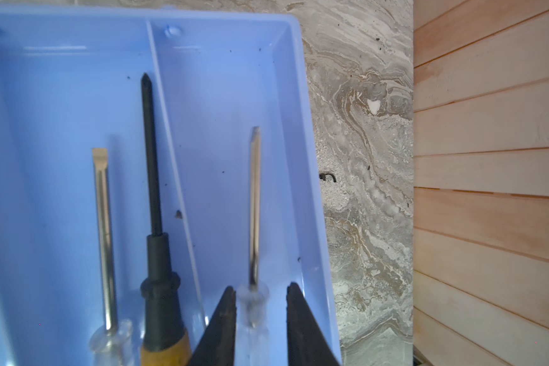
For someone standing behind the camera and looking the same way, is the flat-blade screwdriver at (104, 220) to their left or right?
Left.
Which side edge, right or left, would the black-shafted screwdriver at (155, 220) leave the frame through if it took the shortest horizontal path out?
Left.
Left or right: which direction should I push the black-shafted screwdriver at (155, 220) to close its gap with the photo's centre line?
Right.
